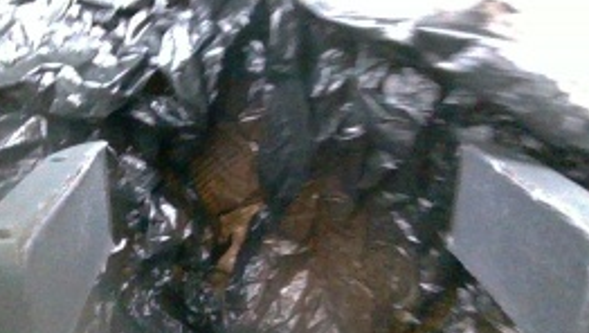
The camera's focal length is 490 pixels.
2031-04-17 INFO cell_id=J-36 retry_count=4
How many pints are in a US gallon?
8 pints
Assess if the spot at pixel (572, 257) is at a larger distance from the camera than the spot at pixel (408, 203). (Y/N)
N.
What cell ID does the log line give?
The cell ID is J-36.
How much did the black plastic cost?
The photo can't show that.
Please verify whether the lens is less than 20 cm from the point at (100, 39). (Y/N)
Y.
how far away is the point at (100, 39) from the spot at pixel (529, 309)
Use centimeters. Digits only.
12.7
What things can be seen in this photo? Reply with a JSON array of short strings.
["crumpled shiny black plastic", "brown material under or behind the plastic", "left grey gripper finger", "right grey gripper finger"]
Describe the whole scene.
Two grey gripper fingers reach in from the left and right sides of the view. Between and behind them is a mass of crumpled, shiny black plastic, with something brown showing in the middle. The top right is very bright, and the picture is a little blurry.
